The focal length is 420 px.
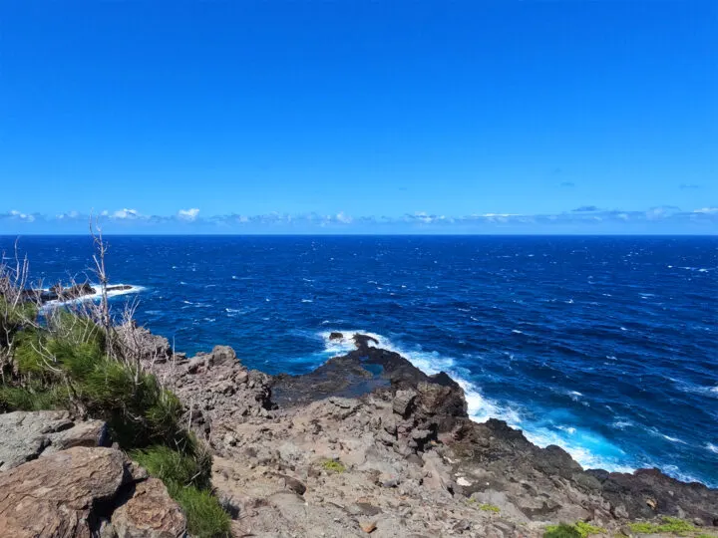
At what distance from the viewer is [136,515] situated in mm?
9375

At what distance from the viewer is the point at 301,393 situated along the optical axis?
4231cm

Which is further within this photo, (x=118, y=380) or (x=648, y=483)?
(x=648, y=483)

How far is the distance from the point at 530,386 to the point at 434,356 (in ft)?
41.0

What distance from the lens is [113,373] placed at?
12500mm

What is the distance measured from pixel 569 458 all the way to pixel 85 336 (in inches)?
1287

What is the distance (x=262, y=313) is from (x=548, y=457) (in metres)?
52.2

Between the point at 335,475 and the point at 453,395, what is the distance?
17.1 metres

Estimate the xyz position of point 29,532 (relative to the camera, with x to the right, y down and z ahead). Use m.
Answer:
(-6.06, 4.85, 7.77)

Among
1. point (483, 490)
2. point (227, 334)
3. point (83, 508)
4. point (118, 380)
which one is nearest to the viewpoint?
point (83, 508)

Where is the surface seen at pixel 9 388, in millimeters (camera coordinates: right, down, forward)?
(-10966, 3739, 13242)

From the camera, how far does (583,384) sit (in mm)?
44875

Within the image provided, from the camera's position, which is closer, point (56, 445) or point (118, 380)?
point (56, 445)

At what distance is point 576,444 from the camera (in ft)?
115

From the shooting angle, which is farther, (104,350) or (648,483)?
(648,483)

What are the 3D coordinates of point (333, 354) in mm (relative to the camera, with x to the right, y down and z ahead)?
(-3280, 10997, 54438)

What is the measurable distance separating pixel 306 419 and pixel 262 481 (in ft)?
43.3

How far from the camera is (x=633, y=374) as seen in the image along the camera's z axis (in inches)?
1842

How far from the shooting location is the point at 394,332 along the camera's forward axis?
63.6 m

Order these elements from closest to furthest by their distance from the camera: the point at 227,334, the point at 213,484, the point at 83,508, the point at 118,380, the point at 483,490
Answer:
1. the point at 83,508
2. the point at 118,380
3. the point at 213,484
4. the point at 483,490
5. the point at 227,334

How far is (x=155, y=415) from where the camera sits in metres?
12.8

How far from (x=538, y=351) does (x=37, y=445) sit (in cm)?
5442

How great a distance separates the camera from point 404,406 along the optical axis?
3338 centimetres
